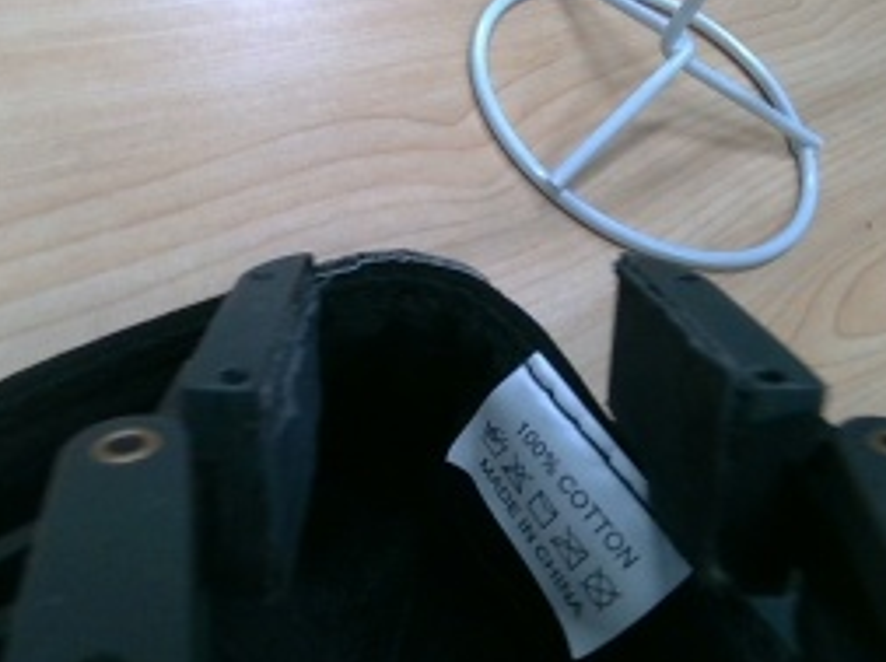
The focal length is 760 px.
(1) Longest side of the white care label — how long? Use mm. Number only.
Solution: 34
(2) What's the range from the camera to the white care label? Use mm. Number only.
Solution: 95
